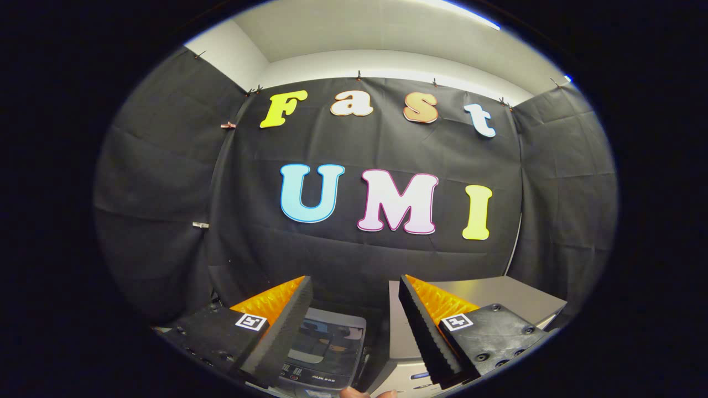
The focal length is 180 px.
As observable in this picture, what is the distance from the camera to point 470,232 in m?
0.742

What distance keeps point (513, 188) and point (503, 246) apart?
370 millimetres

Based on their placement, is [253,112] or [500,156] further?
[253,112]

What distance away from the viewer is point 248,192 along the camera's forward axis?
846 mm

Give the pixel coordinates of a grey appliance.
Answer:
[492,296]

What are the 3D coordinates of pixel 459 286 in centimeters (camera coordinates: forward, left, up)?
(37.0, -25.8, -23.5)

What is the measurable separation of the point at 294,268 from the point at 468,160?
105.9 cm

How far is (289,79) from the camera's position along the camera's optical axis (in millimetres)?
967

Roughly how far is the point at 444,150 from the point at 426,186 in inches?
9.79

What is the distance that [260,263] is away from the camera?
80.1 centimetres

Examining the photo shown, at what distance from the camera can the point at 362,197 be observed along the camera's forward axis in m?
0.806

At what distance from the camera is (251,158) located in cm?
87.3

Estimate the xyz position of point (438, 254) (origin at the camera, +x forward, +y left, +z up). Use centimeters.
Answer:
(75.1, -36.6, -25.3)

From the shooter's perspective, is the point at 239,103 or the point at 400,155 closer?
the point at 400,155

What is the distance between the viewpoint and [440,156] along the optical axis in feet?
2.612

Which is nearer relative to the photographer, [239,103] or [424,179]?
[424,179]

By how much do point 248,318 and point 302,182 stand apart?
2.690 ft

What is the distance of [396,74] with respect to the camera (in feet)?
2.914
